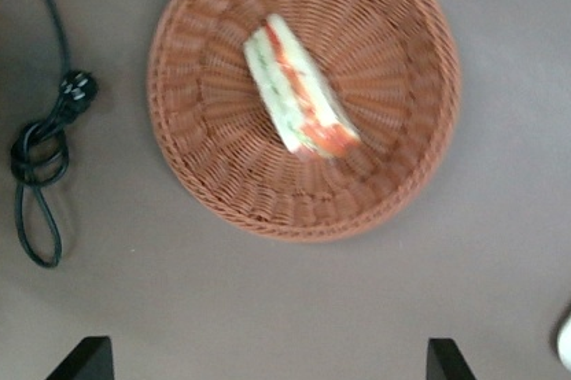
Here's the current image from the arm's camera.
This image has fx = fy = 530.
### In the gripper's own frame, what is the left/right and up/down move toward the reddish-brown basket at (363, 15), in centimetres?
right by 6.3, then up by 14.6

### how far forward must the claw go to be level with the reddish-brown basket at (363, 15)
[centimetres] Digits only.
38.9

